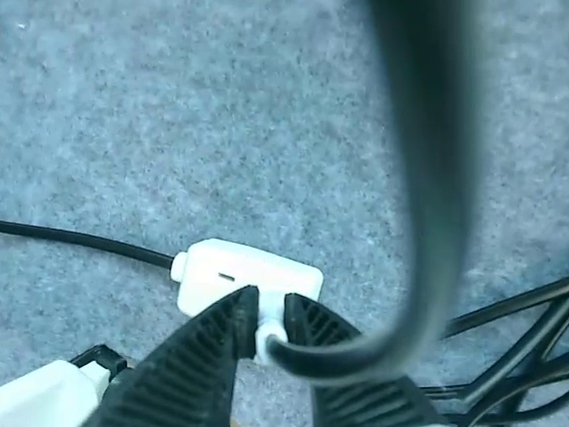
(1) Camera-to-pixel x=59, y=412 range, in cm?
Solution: Estimated at 16.1 cm.
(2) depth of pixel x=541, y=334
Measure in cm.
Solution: The depth is 14.1 cm.
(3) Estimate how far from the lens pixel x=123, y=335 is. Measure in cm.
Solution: Roughly 19.6 cm from the viewpoint.
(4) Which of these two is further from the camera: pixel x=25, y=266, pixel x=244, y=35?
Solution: Looks like pixel x=25, y=266.
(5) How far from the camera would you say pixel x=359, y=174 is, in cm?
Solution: It's 16.2 cm away.
